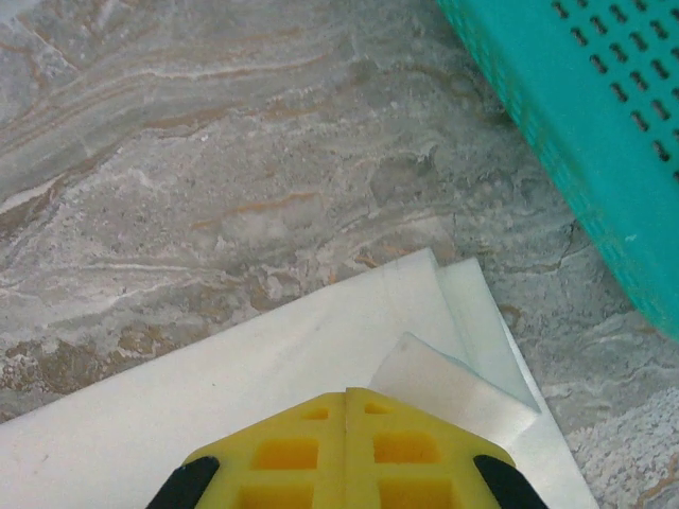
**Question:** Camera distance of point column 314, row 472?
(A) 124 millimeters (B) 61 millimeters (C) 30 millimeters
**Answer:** (B)

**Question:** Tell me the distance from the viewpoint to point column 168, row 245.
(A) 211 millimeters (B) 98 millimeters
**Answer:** (A)

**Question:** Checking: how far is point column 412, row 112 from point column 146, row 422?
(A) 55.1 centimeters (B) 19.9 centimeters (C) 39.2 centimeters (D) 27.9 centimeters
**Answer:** (B)

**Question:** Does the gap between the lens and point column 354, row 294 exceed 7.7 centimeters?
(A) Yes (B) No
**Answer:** (A)

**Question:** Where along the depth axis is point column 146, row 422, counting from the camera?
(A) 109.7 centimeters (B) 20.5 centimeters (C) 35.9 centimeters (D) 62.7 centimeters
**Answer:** (B)

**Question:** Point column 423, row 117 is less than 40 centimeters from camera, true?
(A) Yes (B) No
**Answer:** (A)

